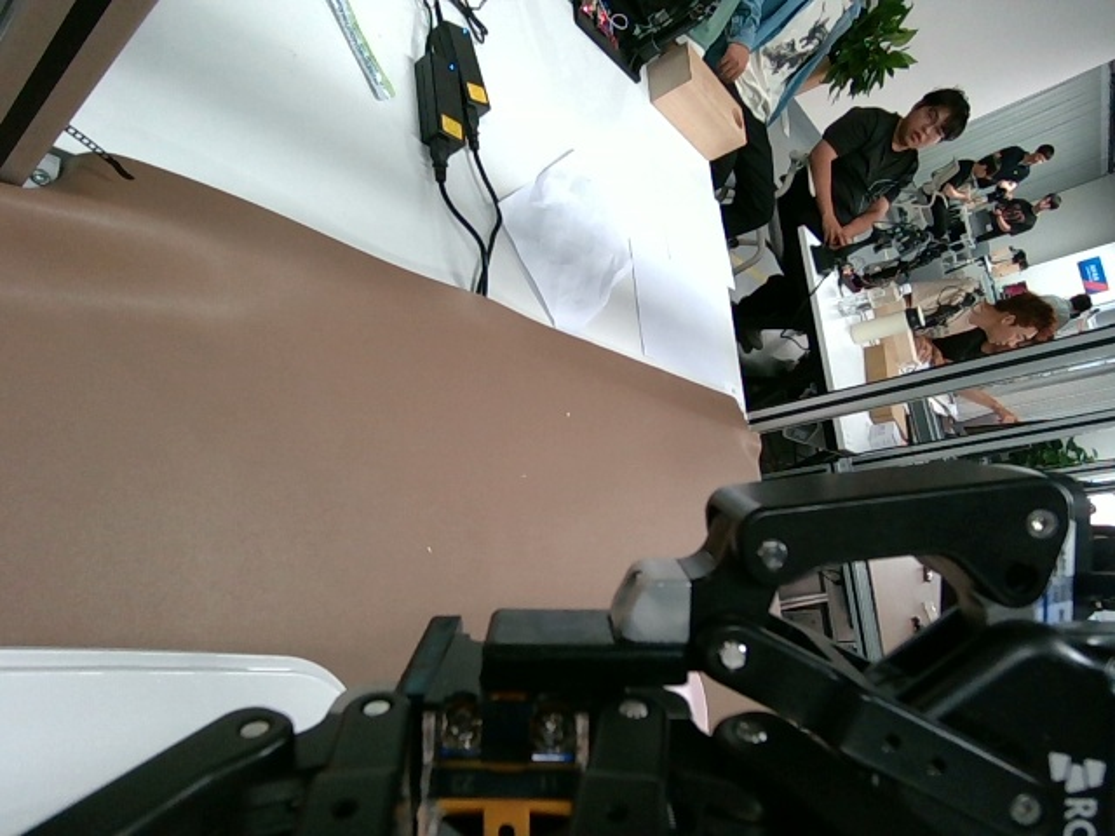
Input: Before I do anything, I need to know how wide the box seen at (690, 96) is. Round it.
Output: Approximately 13 cm.
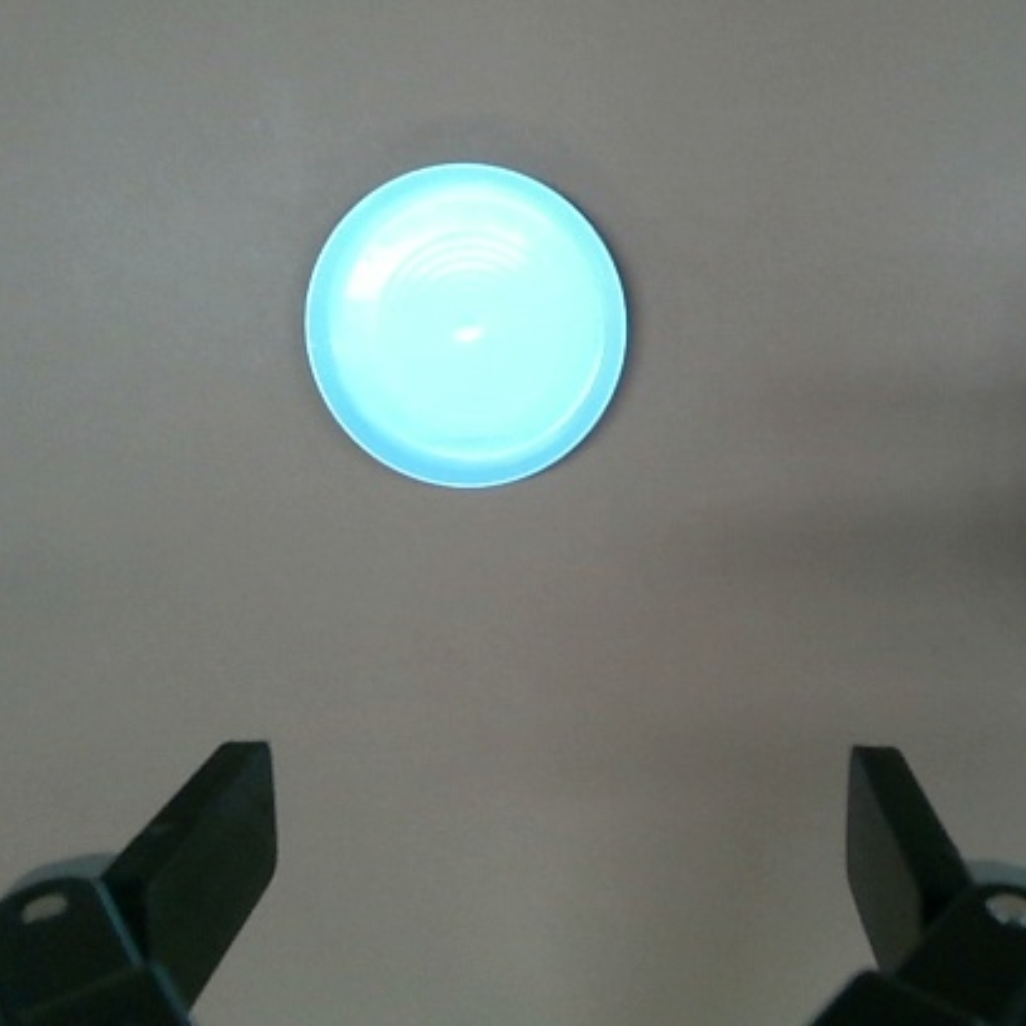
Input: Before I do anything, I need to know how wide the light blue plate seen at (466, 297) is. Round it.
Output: Approximately 19 cm.
